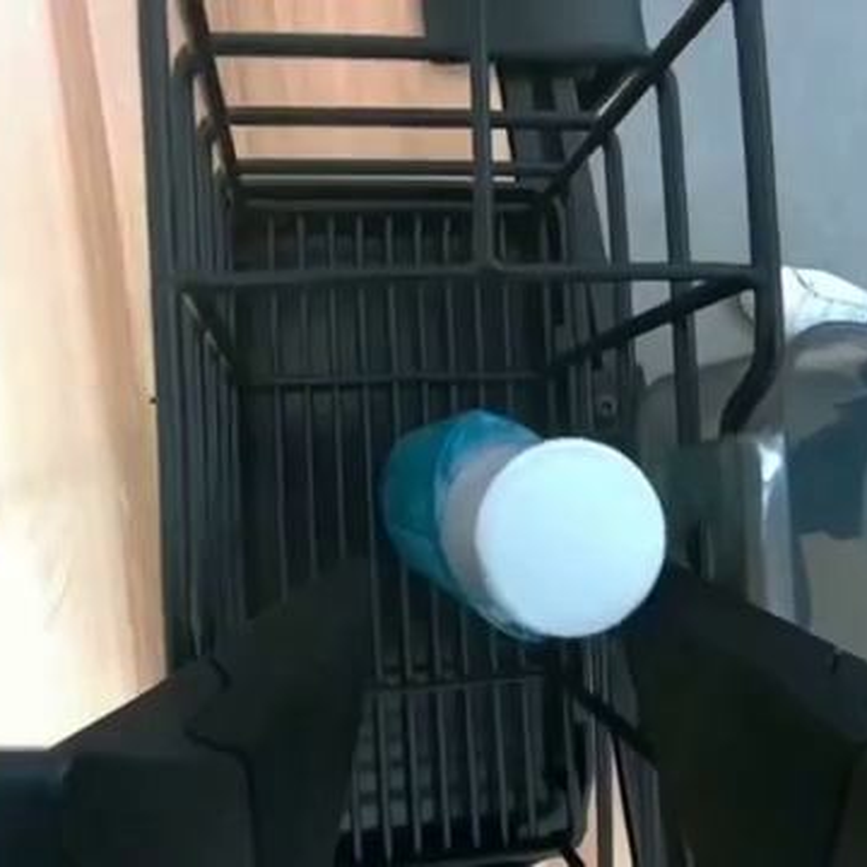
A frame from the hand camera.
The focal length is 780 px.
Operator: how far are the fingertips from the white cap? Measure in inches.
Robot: The white cap is located 1.1 in from the end effector's fingertips.
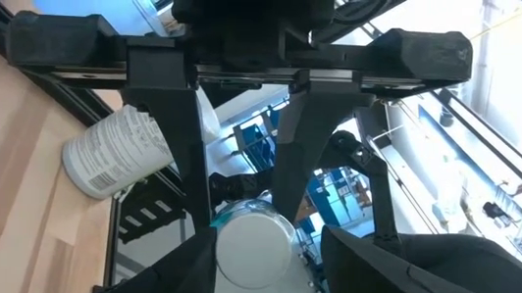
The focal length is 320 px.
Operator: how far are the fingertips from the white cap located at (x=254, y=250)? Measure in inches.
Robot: The white cap located at (x=254, y=250) is located 0.6 in from the end effector's fingertips.
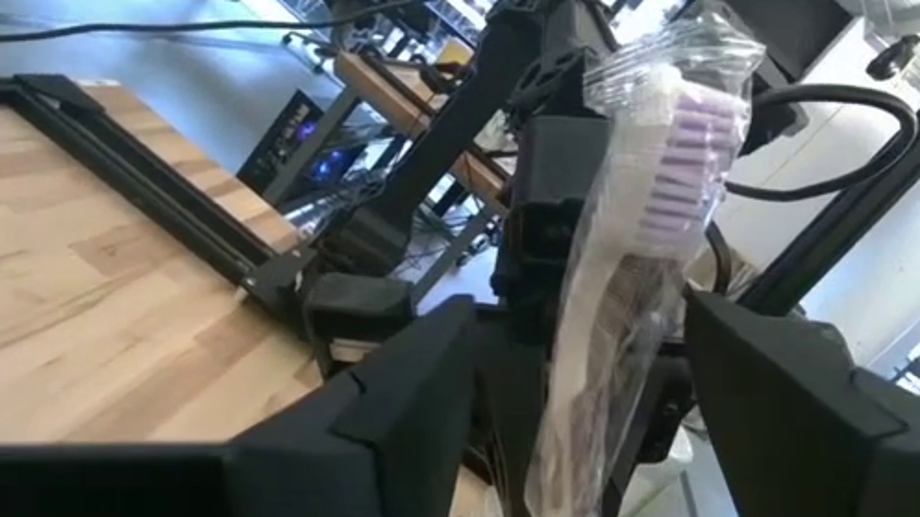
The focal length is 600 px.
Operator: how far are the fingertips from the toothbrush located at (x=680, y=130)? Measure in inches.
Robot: The toothbrush is located 1.5 in from the end effector's fingertips.
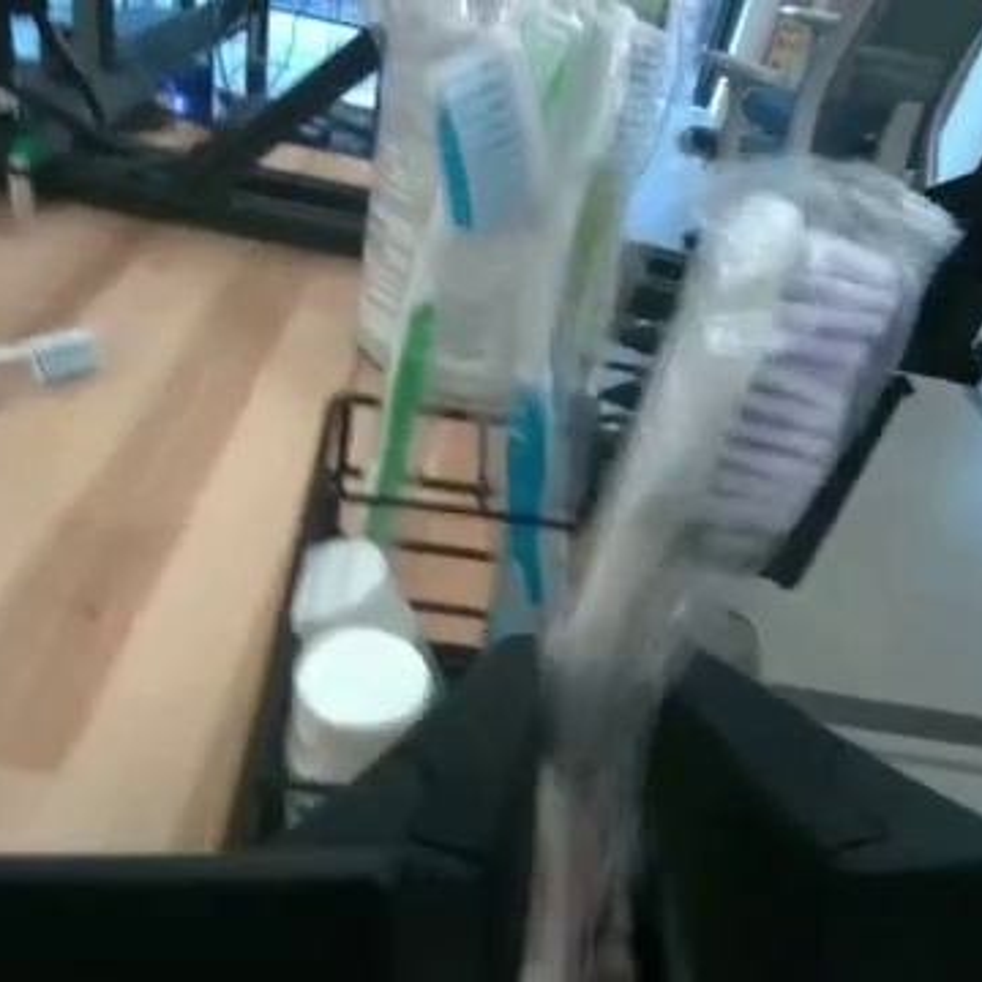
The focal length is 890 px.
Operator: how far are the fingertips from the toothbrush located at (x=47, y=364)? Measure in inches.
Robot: The toothbrush located at (x=47, y=364) is located 13.2 in from the end effector's fingertips.
